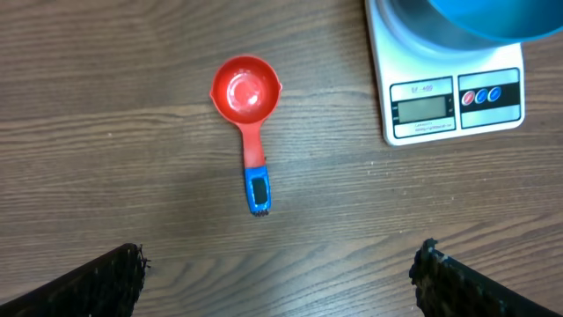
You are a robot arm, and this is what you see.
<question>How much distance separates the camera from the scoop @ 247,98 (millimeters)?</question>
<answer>293 millimeters</answer>
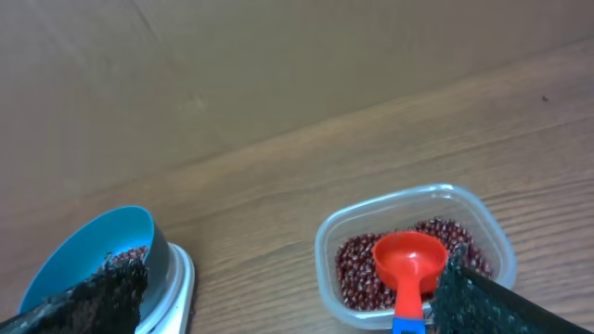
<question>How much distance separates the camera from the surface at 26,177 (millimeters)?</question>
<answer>641 millimeters</answer>
